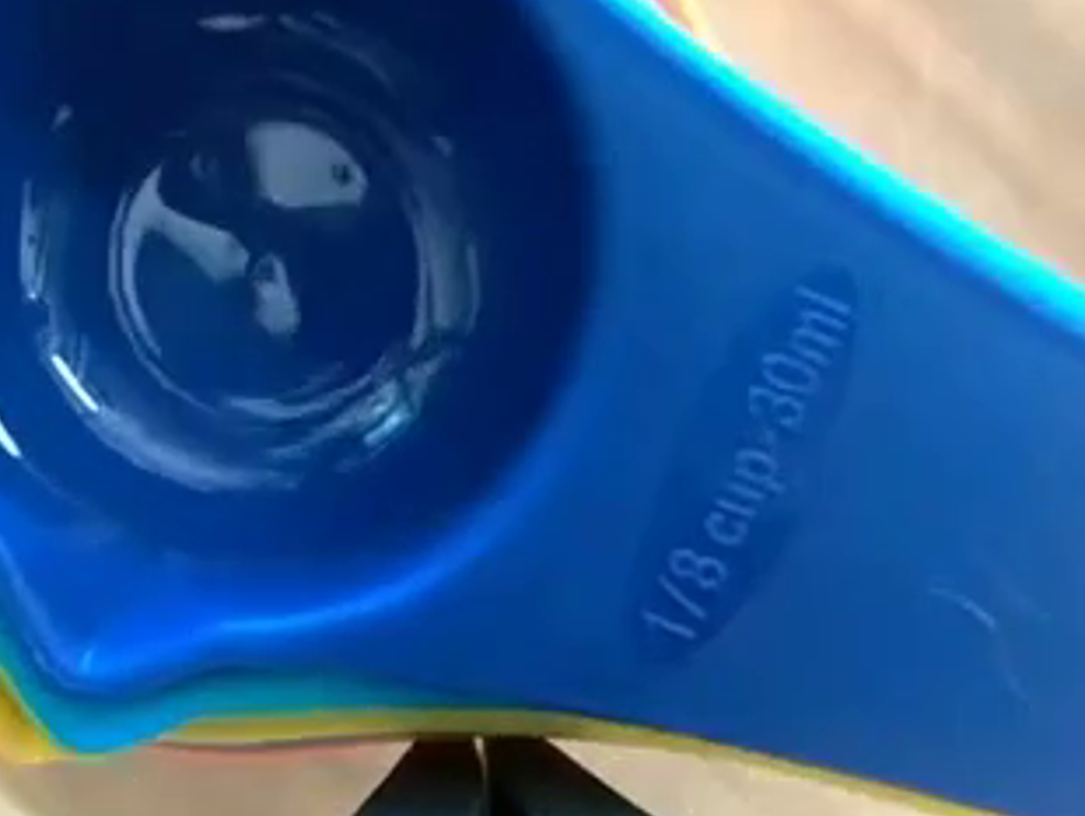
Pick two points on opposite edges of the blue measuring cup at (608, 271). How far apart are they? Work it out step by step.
True size ~ 4.6 cm
Endpoints: (547, 706), (645, 13)
Size in pixels = sqrt((645 - 547)**2 + (706 - 13)**2) = 700 px
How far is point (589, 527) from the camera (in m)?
0.079
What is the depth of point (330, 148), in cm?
9.7
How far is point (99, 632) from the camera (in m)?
0.084
